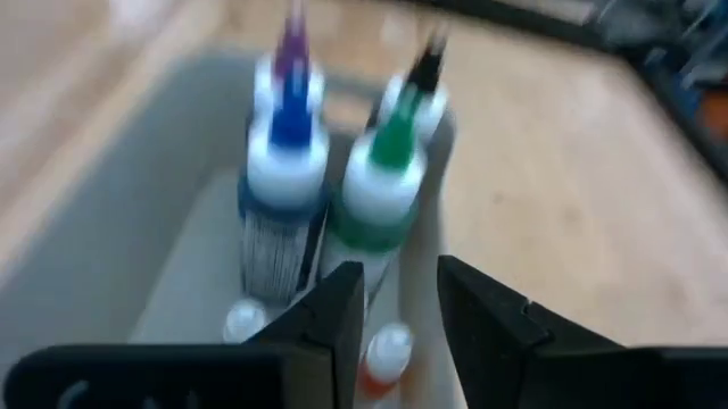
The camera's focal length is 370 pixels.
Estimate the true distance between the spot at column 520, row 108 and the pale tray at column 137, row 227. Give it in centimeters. 34.2cm
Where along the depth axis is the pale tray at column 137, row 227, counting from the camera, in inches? 6.4in
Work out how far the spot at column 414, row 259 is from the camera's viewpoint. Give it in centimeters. 19.7cm
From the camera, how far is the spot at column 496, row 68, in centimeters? 40.7cm
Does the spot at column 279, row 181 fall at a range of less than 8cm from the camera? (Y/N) N
